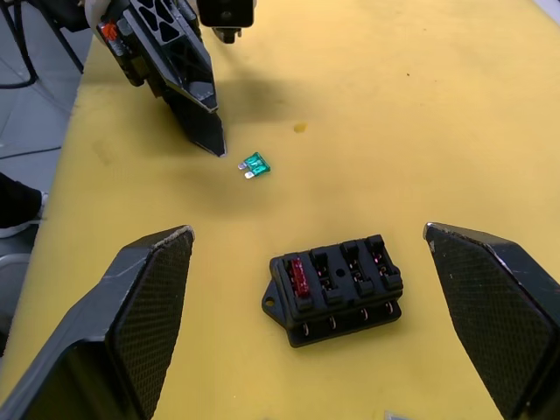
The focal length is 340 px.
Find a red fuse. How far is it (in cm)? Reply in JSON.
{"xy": [300, 284], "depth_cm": 16.6}
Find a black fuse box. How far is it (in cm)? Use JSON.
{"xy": [327, 292], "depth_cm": 16.7}
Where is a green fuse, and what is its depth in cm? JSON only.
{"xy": [257, 166], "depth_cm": 25.1}
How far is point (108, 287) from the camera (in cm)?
6.6
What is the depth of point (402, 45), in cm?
35.0
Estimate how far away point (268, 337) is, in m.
0.186
